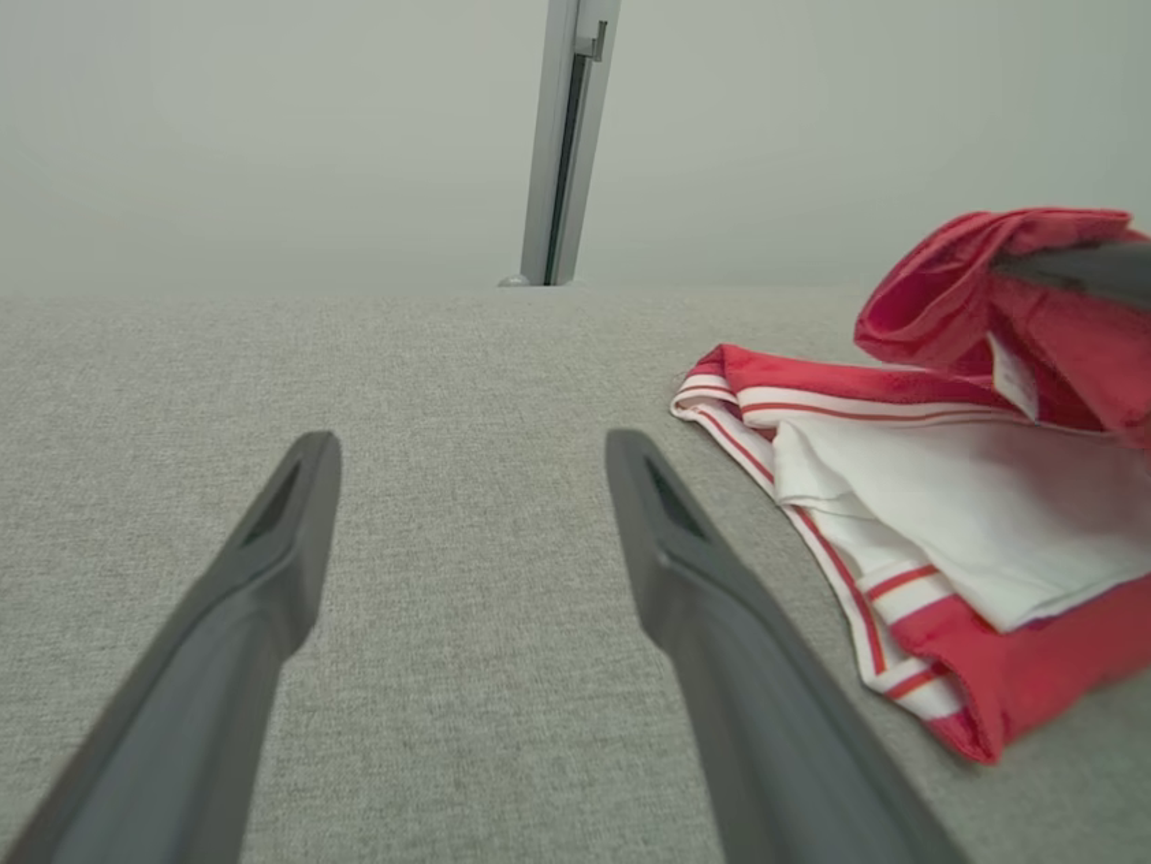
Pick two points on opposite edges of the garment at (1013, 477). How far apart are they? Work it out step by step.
Physical size ≈ 14.7 cm
Edges: (880, 286), (1144, 665)
Size in the image = √((1144 - 880)² + (665 - 286)²) = 462 px
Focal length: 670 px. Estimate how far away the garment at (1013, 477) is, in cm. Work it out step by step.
Depth = focal length · physical size / size in the image = 670 · 14.7 / 462 = 21.3 cm
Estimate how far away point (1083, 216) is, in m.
0.20
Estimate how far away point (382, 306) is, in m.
0.41
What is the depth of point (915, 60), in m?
0.69
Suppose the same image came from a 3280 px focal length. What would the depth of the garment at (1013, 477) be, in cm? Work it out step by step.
Depth = focal length · physical size / size in the image = 3280 · 14.7 / 462 = 104.4 cm
